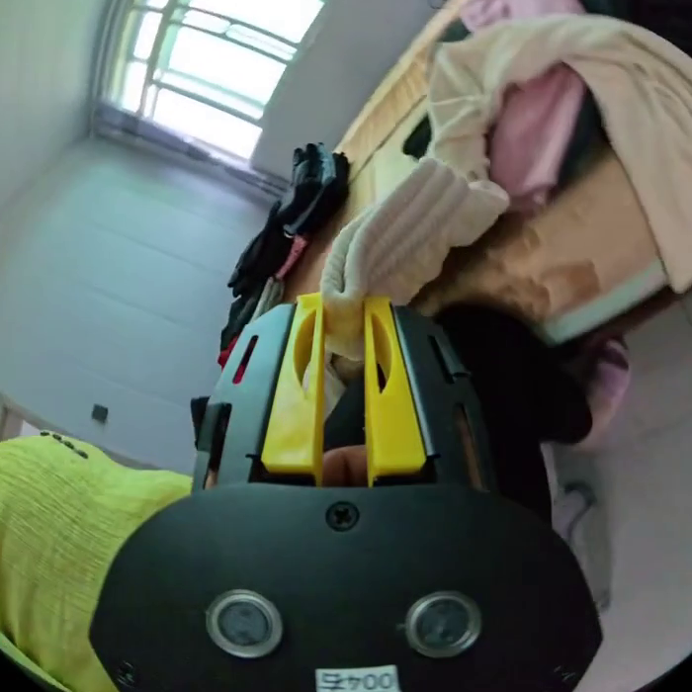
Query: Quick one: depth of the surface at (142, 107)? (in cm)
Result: I'd say 200 cm.
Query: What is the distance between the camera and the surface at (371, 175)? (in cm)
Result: Around 95 cm.
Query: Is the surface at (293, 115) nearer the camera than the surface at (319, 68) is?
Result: nope
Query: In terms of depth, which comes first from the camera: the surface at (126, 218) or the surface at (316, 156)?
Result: Going with the surface at (316, 156).
